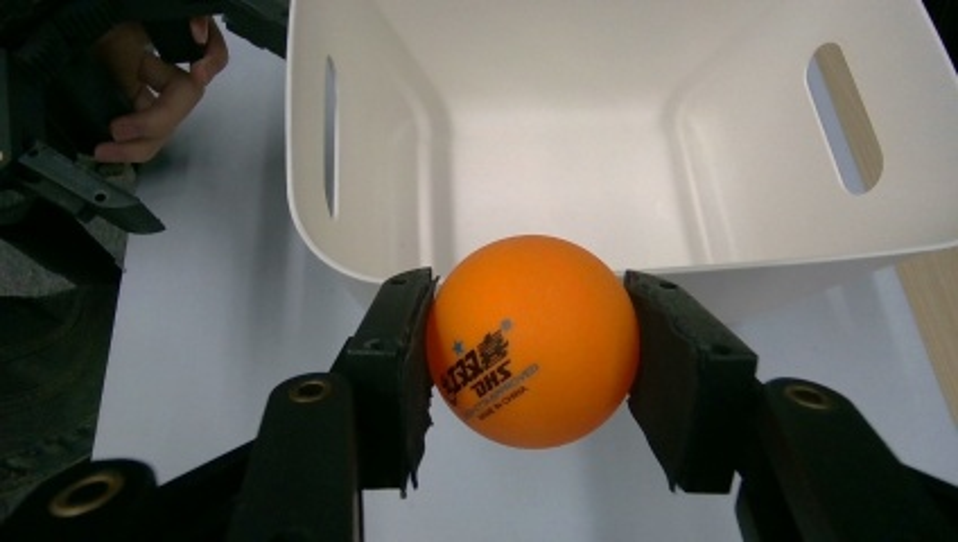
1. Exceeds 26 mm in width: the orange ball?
yes
